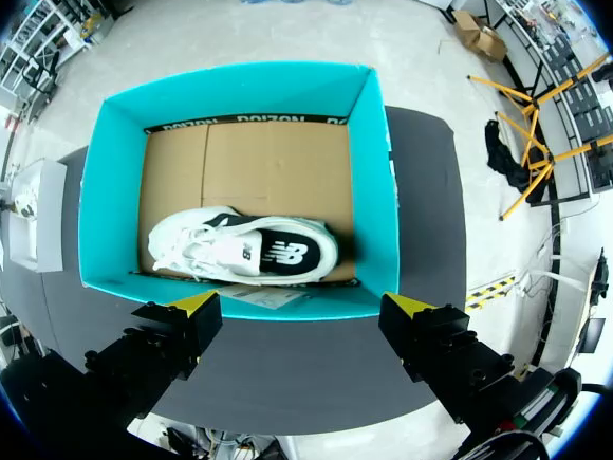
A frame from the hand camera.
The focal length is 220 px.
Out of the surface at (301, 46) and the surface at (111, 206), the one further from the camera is the surface at (301, 46).
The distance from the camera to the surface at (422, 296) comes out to 368 mm.
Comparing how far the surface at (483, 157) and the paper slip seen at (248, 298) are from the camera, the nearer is the paper slip seen at (248, 298).
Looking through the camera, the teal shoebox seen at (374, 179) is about 258 mm away.
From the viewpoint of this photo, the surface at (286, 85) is 262 mm away.
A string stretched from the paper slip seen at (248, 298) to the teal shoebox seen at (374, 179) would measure 206 mm.
